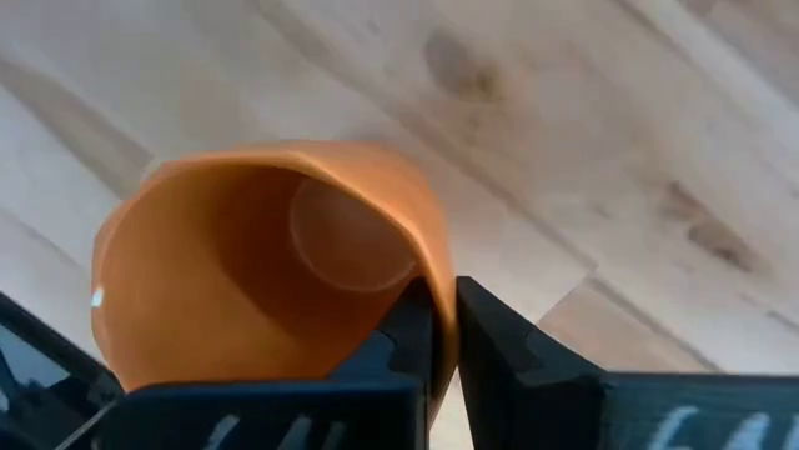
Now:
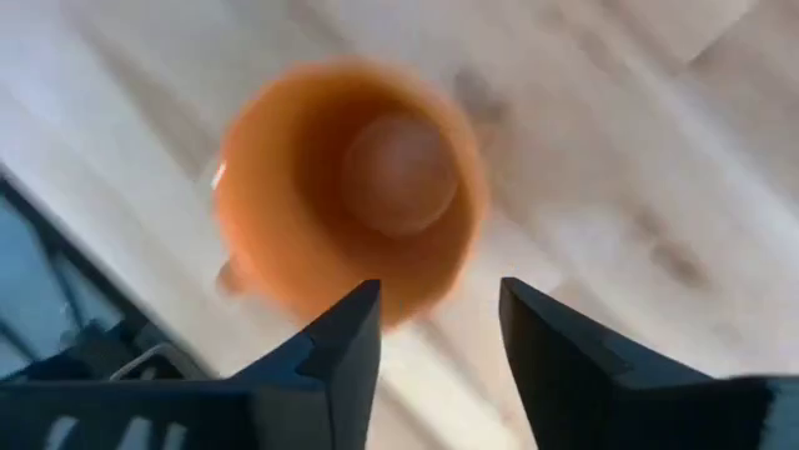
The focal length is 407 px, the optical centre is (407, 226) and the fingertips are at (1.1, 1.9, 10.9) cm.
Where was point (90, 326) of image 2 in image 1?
[29, 385]
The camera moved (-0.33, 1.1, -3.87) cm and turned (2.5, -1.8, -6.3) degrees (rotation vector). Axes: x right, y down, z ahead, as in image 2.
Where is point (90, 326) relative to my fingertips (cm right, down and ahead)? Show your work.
Match in image 1: (29, 385)
Lens distortion: small
With the camera's turn undone = (29, 385) rotated by (-2.5, 1.8, 6.3) degrees = (31, 359)
Disparity in x = 31 − 90 = -59 px
Pixels from centre = 31 − 407 = -376 px
Depth = (focal length × move right − pixels from centre × move ahead) ÷ disparity = (407 × (-0.33) − (-376) × (-3.87)) ÷ (-59) = (-134.31 − 1455.12) ÷ (-59) = -1589.43 ÷ (-59) = 26.9 cm
Right of the camera ≈ -21.3 cm
Down from the camera ≈ 6.7 cm
Offset = (right, down, depth) − fingertips = (-21.3, 6.7, 26.9) − (1.1, 1.9, 10.9) = (-22.4, 4.8, 16.0) cm
Would the fingertips close on that exact spot? no
